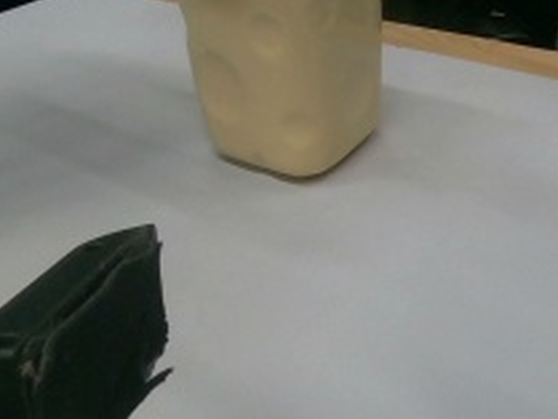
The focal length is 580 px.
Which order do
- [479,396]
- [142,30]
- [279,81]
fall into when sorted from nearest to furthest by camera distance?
1. [479,396]
2. [279,81]
3. [142,30]

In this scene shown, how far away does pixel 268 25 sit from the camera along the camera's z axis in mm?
262

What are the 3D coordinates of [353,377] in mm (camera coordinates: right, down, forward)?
(28, 62, 210)

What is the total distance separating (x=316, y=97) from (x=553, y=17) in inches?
61.96

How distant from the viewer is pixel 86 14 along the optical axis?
591 mm

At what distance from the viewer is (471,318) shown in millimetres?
224

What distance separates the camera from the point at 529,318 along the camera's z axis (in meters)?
0.22

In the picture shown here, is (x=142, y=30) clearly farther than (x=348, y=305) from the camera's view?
Yes

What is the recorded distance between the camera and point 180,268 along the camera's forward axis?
27.2 centimetres

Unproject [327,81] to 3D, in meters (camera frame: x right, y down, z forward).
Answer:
(0.024, -0.062, 0.281)

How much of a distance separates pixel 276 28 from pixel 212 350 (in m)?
0.14

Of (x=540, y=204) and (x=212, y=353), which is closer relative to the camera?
(x=212, y=353)

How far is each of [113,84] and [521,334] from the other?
0.35m

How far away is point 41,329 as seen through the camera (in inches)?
2.59

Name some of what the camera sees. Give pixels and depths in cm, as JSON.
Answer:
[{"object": "cup", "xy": [289, 54], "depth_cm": 26.7}]

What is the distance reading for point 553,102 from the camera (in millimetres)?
357

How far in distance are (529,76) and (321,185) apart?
7.59 inches

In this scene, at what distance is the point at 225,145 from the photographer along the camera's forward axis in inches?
12.92
